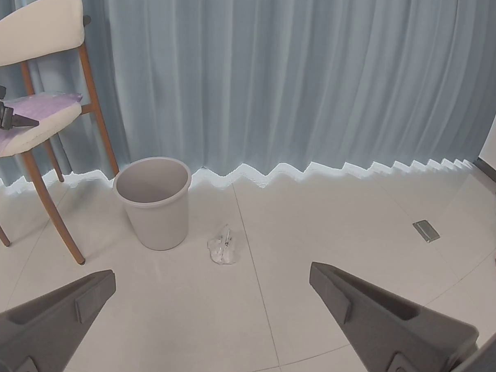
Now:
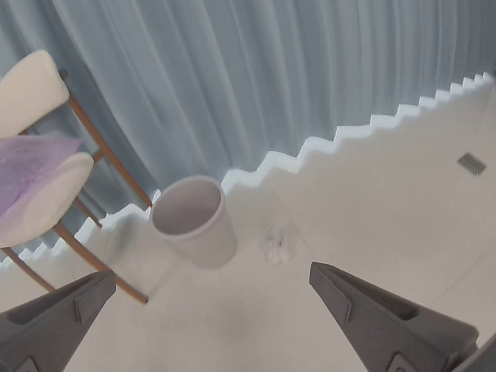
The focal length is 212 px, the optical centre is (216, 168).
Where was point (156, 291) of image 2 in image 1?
[96, 256]
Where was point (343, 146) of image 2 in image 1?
[311, 178]
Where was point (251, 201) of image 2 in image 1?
[212, 200]
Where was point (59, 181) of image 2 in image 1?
[44, 115]
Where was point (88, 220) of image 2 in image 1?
[52, 171]
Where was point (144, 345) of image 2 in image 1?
hidden
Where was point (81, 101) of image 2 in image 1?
[90, 53]
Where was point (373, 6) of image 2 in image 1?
[379, 65]
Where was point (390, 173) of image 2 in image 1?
[347, 215]
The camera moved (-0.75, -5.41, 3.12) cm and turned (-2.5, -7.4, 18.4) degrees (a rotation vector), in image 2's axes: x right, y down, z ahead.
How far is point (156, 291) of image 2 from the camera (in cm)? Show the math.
In image 1: (96, 256)
Lens distortion: too large to triangulate
Depth by eye ≈ 65.1 cm
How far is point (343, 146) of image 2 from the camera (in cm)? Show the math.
In image 1: (311, 178)
Lens distortion: too large to triangulate
Depth by eye ≈ 89.8 cm
